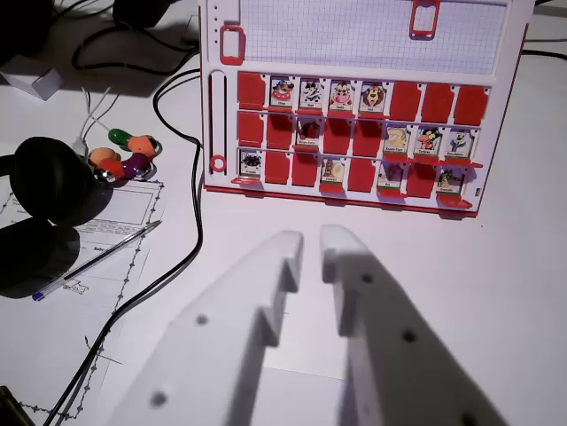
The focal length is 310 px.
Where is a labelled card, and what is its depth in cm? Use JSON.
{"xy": [341, 99], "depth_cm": 31.5}
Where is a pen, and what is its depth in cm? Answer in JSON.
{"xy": [38, 296], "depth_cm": 31.1}
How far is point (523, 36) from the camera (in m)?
0.278
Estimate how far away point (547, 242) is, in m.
0.325
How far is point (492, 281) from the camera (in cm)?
30.9
